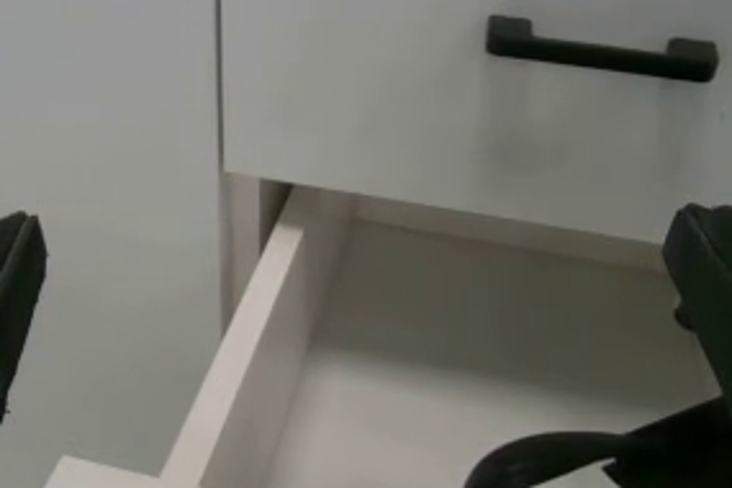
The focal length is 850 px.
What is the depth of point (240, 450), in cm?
44.8
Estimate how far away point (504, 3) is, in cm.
39.1
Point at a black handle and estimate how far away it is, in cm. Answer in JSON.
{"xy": [689, 62], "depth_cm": 37.1}
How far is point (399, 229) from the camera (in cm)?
69.8
